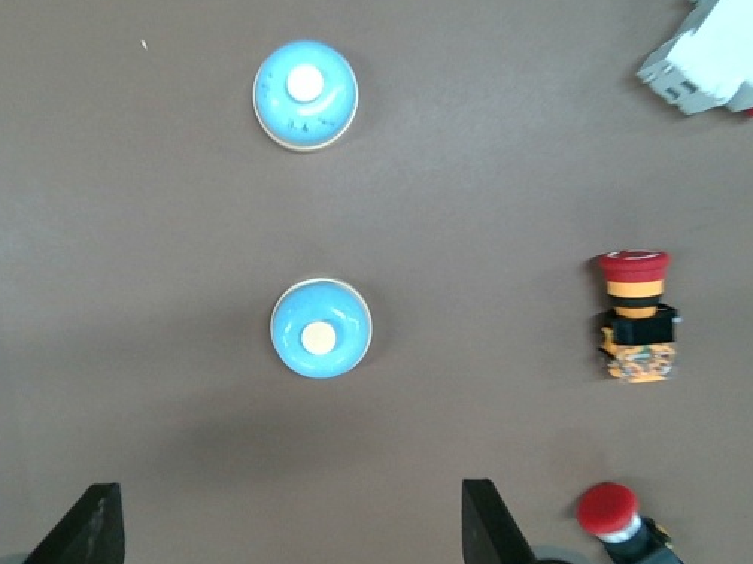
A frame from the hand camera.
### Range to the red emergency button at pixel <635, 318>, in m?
0.339 m

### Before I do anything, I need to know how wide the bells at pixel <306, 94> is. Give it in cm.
5.9 cm

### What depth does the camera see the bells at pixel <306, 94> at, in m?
0.318 m

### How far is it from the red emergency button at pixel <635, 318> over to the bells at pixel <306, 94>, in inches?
9.1 in

